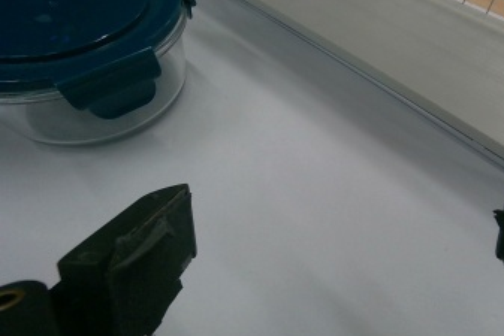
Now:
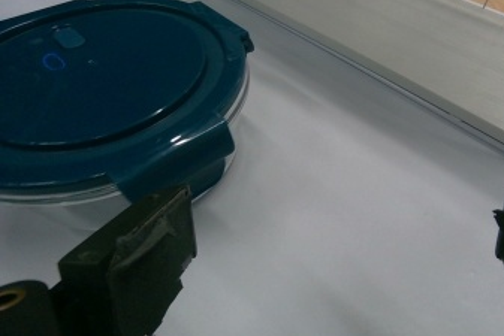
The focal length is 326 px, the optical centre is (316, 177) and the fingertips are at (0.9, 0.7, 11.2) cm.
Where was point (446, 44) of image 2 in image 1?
[470, 63]
